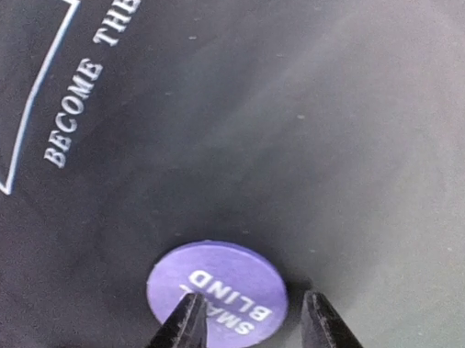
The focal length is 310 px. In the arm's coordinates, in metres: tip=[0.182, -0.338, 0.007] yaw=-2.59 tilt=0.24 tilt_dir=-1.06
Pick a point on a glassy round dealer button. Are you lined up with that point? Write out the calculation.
Glassy round dealer button: pixel (243, 286)
Going straight down, the gripper lands at: (255, 305)
Offset right in the image ≈ -0.004 m
Offset up in the image ≈ 0.009 m
Image right, in the arm's axes = (cos(yaw), sin(yaw)) = (cos(-2.59), sin(-2.59)) = (-0.852, -0.524)
Image up, in the arm's axes = (-sin(yaw), cos(yaw)) = (0.524, -0.852)
Move = offset right · image right + offset up · image up = -0.004 · (-0.852, -0.524) + 0.009 · (0.524, -0.852) = (0.008, -0.006) m
Goal = tip + move = (0.182, -0.338) + (0.008, -0.006) = (0.190, -0.344) m
Length of the move = √(0.008² + (-0.006)²) = 0.010 m
Lined up (within 0.02 m)? 0.010 < 0.02, so yes
